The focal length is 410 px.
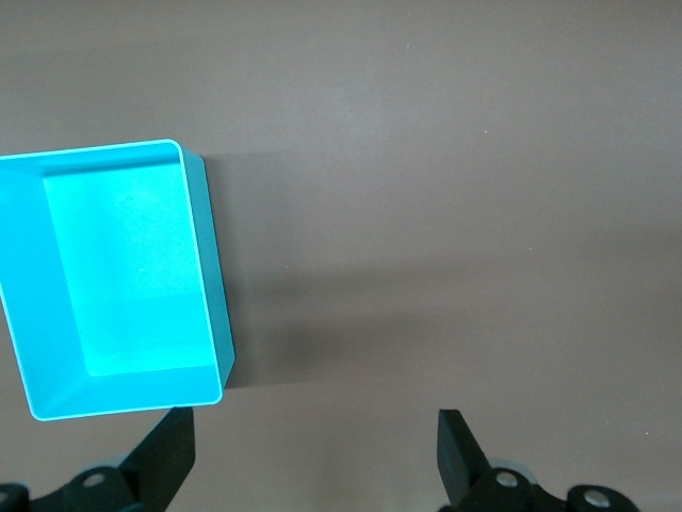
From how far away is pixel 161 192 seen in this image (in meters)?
0.564

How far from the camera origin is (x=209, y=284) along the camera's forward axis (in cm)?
51.3

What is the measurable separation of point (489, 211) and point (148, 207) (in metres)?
0.472

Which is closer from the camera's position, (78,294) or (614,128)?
(614,128)

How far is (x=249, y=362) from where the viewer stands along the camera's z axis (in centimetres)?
61.0

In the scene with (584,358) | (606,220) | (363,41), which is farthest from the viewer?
(584,358)

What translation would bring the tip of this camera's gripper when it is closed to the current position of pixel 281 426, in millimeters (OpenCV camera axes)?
(-85, 191, 466)

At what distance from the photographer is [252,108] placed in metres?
0.544

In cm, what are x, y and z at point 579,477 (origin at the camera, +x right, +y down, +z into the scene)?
(37.5, 34.5, 65.3)

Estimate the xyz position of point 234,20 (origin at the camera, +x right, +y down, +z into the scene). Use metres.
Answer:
(-0.140, -0.307, 0.524)

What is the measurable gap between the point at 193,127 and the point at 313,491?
574 mm

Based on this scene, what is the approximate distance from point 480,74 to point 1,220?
62.0 cm

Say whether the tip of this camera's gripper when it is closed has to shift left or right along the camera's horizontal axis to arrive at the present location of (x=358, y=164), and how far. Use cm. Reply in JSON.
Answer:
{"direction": "right", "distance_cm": 3.0}

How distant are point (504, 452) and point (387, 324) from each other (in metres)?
0.284

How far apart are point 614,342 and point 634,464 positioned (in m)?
0.212

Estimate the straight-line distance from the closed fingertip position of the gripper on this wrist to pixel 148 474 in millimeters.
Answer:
66

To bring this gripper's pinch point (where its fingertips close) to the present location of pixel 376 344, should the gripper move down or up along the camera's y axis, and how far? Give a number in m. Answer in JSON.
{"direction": "down", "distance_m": 0.060}

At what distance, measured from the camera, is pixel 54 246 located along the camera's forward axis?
1.869ft

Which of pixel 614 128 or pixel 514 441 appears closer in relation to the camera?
pixel 614 128

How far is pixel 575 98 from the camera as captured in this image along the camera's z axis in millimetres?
546

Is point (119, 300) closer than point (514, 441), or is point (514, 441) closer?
point (119, 300)

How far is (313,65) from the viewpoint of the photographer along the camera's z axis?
535 millimetres

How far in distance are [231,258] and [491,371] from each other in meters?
0.417

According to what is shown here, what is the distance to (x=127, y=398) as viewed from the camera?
540mm

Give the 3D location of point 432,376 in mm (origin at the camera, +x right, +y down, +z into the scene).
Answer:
(132, 173, 618)

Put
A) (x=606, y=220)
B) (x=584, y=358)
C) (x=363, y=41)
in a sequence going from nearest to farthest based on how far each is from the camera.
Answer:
(x=363, y=41) < (x=606, y=220) < (x=584, y=358)

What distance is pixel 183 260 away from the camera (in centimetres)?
58.2
